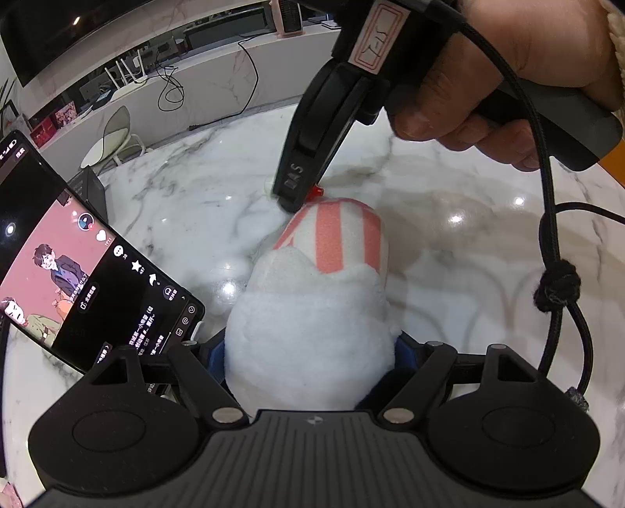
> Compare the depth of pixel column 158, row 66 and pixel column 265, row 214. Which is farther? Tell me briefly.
I think pixel column 158, row 66.
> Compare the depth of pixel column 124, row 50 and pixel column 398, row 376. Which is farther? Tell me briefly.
I think pixel column 124, row 50.
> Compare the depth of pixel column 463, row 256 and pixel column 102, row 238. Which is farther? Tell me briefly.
I think pixel column 463, row 256.
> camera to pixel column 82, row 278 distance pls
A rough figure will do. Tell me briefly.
Pixel column 82, row 278 sits about 11 cm away.
